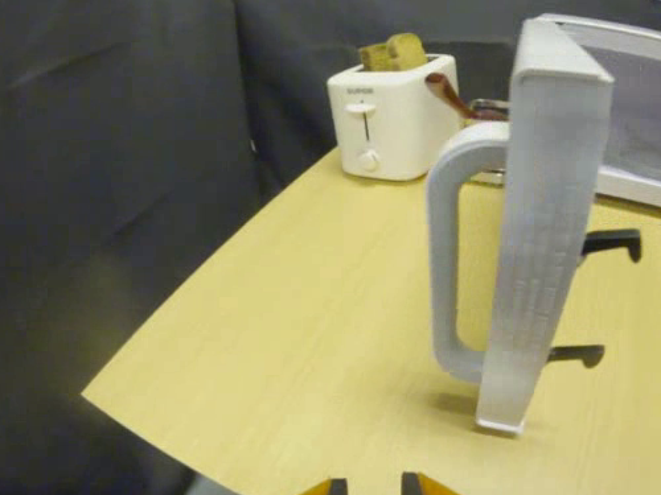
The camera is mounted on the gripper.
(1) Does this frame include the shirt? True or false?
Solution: false
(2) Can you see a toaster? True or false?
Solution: true
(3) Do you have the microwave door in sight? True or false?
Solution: true
